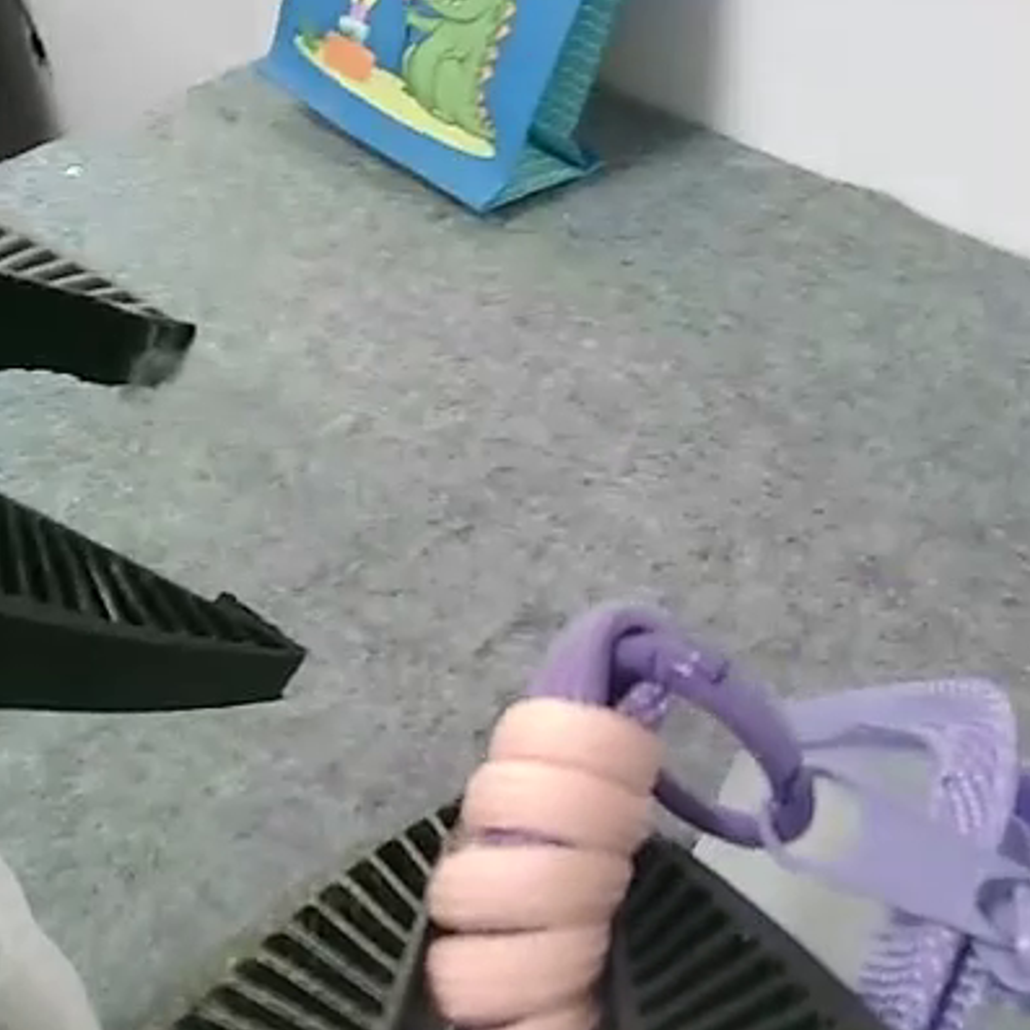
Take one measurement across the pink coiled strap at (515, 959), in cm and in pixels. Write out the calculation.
Physical size ≈ 1.5 cm
Edge pixels: (431, 950), (604, 969)
Apparent size = √((604 − 431)² + (969 − 950)²) = 174 px
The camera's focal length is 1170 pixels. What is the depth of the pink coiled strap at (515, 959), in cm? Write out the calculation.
Distance from the camera = focal length × physical size ÷ apparent size = 1170 × 1.5 ÷ 174 = 10.1 cm
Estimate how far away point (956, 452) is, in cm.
46.2
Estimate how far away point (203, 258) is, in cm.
55.6
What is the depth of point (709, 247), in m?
0.550
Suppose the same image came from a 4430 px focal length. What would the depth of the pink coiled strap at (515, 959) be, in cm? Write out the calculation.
Distance from the camera = focal length × physical size ÷ apparent size = 4430 × 1.5 ÷ 174 = 38.2 cm
